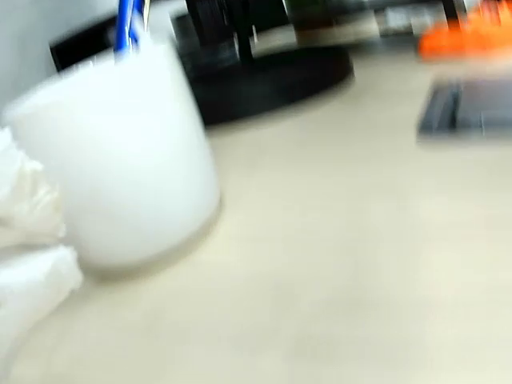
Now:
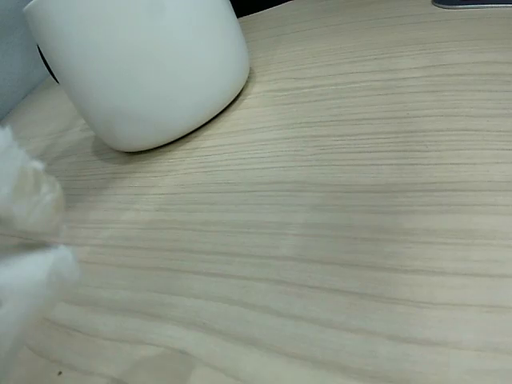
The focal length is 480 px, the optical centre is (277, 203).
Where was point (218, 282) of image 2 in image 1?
out of view
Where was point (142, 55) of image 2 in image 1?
[113, 183]
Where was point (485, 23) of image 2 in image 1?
[463, 154]
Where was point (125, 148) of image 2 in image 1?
[96, 265]
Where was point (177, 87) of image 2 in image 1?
[146, 217]
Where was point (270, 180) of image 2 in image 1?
[227, 326]
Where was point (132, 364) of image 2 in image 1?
out of view
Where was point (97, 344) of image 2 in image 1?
out of view
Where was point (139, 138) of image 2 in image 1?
[109, 259]
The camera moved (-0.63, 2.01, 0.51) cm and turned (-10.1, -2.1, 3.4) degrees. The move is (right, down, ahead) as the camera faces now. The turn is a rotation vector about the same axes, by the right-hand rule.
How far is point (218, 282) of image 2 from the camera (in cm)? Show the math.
Match in image 1: out of view, so can't triangulate
Depth ≈ 12.0 cm
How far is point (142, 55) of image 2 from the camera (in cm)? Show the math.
Match in image 1: (113, 183)
Lens distortion: too large to triangulate
Depth ≈ 15.5 cm
